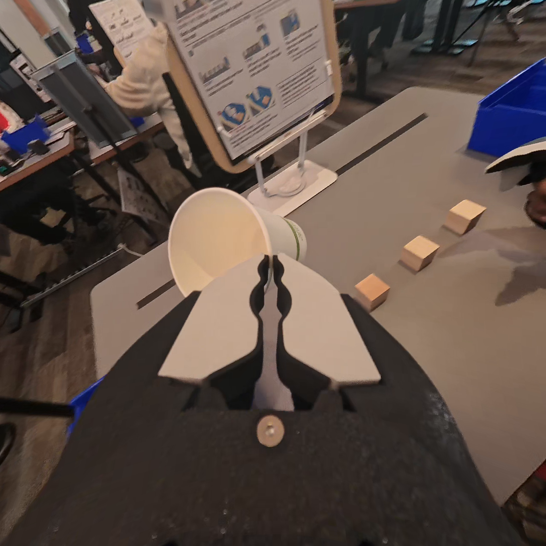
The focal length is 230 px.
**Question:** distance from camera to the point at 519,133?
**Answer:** approx. 18.0 inches

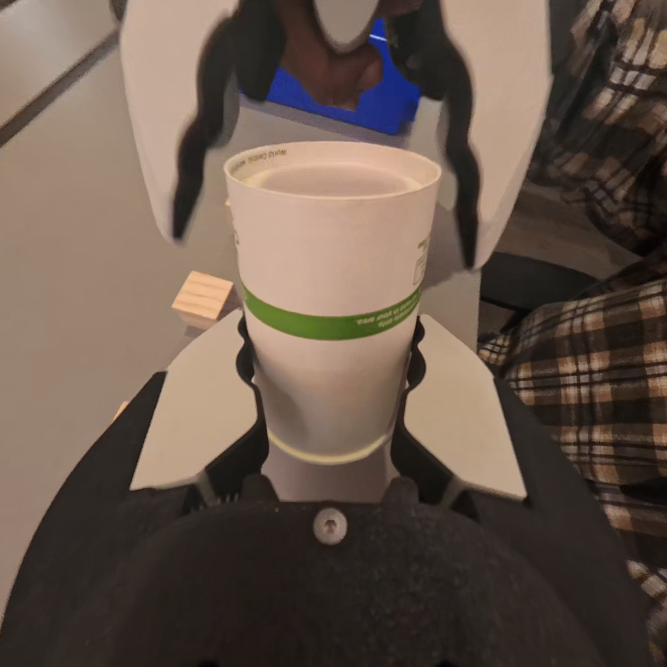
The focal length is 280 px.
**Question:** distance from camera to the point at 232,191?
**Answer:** approx. 2.8 inches

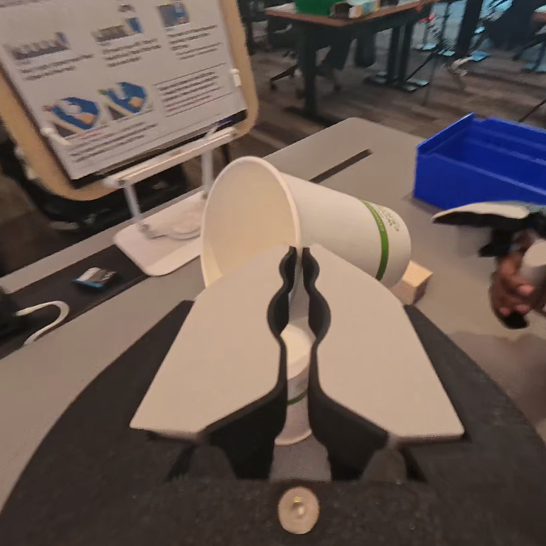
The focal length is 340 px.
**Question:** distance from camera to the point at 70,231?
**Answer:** approx. 77.5 inches

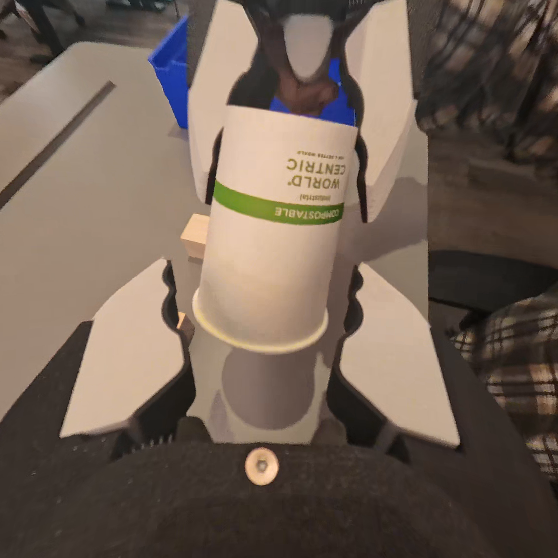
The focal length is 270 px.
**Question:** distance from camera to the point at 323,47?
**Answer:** approx. 5.8 inches

